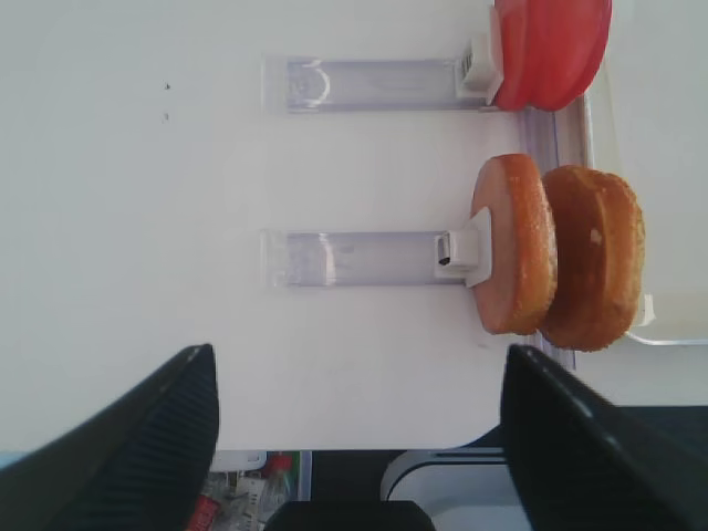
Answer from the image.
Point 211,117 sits 34.8 cm from the camera.
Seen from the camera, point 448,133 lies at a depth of 35.0 cm.
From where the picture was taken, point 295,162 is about 34.4 cm away.
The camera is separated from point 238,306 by 32.8 cm.
